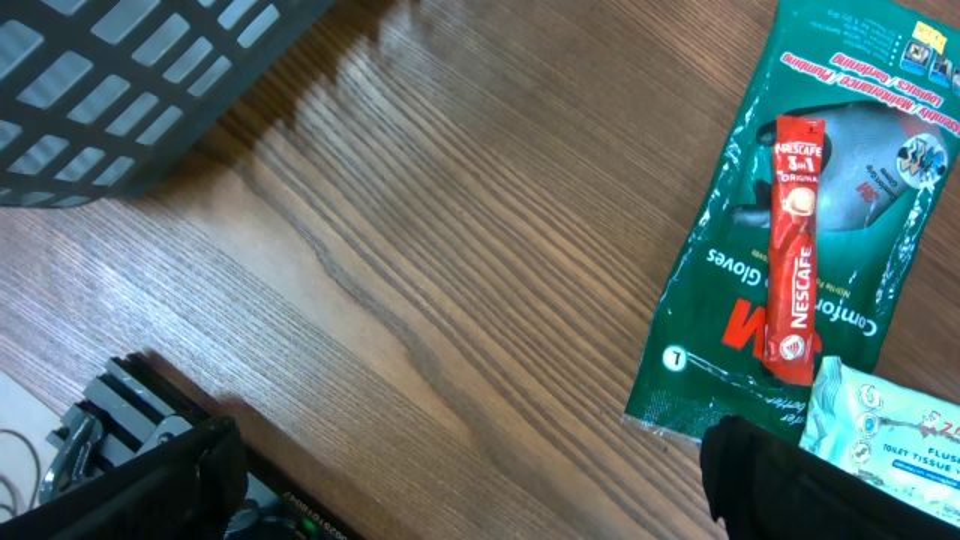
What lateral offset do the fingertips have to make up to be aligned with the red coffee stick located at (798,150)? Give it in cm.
18.5 to the right
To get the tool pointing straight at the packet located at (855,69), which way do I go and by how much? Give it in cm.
22.2 to the right and 5.4 up
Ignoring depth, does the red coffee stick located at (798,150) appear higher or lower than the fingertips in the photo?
higher
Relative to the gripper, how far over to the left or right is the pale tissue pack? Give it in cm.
22.1 to the right
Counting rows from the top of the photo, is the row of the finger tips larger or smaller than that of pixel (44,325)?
larger
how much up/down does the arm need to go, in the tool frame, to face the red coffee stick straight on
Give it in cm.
1.1 up
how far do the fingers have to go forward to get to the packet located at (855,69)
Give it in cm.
24.0
